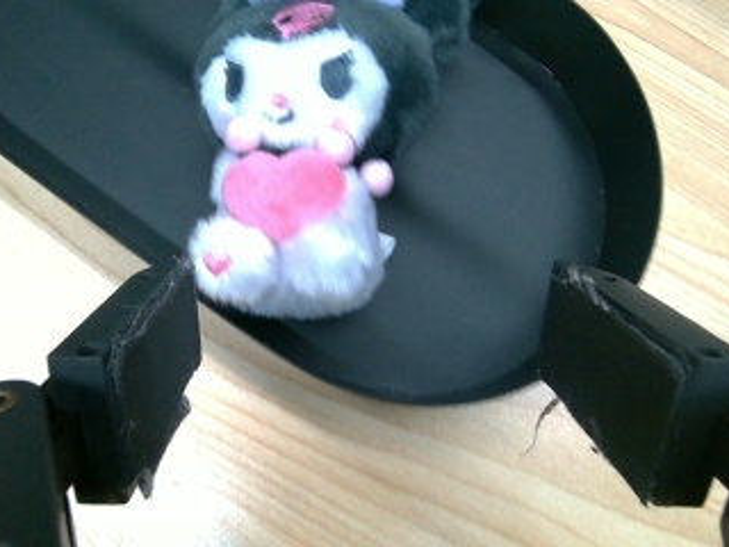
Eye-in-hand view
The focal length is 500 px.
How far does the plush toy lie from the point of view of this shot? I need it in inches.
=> 5.3
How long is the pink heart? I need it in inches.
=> 1.2
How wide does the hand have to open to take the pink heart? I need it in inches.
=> 0.8
